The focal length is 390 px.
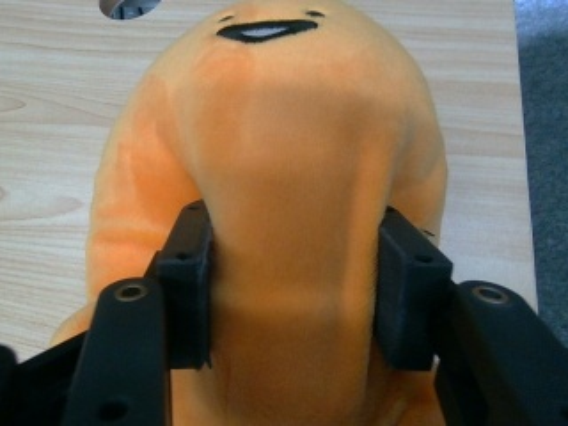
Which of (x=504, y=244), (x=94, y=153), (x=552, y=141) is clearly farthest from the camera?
(x=552, y=141)

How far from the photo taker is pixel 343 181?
0.084m

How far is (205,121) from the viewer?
81mm

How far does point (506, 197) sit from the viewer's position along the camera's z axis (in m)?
0.193

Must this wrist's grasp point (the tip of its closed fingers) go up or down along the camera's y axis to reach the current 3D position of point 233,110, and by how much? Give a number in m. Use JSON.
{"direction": "up", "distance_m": 0.028}

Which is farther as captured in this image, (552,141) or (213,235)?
(552,141)

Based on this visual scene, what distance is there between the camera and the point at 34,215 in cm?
20.1

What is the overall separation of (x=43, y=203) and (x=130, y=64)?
4.11 inches

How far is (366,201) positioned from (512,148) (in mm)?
154

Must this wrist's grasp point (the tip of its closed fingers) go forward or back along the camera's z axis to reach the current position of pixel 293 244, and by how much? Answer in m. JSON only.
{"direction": "back", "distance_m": 0.030}

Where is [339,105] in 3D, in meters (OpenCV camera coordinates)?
(0.011, -0.022, 0.082)

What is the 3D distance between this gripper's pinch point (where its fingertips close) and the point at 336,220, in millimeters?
32

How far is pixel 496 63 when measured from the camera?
22.5cm

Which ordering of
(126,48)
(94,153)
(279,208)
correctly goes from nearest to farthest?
(279,208) < (94,153) < (126,48)

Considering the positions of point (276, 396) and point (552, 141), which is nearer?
point (276, 396)

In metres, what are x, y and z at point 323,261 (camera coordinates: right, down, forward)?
(0.008, 0.010, 0.084)

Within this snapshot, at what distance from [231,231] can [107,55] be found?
0.734 feet

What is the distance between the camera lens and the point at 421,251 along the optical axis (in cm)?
7.8

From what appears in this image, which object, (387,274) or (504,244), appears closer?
(387,274)

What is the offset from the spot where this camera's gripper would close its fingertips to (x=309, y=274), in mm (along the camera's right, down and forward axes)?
(7, 7, -30)

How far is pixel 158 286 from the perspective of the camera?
0.069 metres

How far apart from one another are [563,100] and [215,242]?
3.667 feet

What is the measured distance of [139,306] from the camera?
6.4 cm

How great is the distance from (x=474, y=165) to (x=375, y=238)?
0.454ft

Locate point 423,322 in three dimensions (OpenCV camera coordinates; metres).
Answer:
(0.027, 0.021, 0.077)

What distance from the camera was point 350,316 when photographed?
8.4 centimetres

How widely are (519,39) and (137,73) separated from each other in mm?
1099
